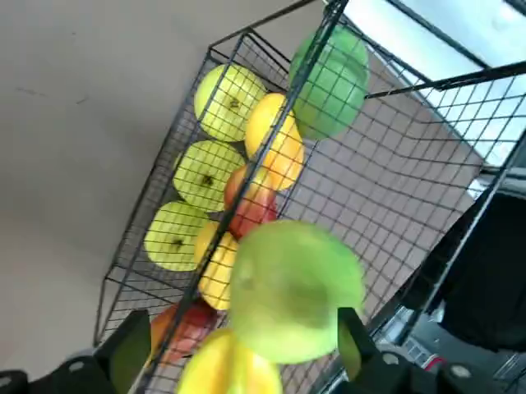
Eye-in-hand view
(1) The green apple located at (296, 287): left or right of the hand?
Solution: Pretty sure it's right.
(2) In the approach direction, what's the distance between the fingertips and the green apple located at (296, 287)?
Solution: It's 0.4 in.
